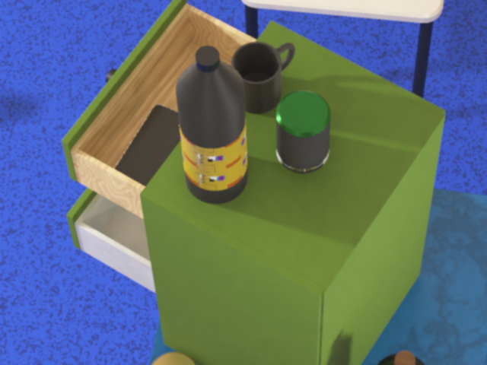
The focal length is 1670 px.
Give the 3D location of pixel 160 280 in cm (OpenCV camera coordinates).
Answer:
(-12.6, 15.0, 256.3)

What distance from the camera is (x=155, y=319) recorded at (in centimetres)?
372.0

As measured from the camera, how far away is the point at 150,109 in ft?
8.366

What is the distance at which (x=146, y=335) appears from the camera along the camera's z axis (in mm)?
3702

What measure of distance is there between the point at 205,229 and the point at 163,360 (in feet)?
1.653

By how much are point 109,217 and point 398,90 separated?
0.592 m

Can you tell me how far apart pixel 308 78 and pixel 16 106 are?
1.698m

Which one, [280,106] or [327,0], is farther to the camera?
[327,0]

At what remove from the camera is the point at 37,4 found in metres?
4.135

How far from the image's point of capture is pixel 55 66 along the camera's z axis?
4047 millimetres

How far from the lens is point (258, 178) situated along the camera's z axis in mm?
2345

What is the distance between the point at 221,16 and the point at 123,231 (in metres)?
1.456

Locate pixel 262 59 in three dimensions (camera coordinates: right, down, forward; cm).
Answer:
(2.7, -17.6, 239.1)

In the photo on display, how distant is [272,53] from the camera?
7.753ft

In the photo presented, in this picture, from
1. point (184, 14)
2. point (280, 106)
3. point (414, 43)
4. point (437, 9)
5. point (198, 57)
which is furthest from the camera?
point (414, 43)

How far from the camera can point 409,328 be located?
280.5 cm

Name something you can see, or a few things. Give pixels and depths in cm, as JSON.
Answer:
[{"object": "can", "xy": [303, 131], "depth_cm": 225.2}, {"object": "phone", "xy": [151, 145], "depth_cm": 251.0}]

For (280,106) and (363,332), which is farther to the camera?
(363,332)
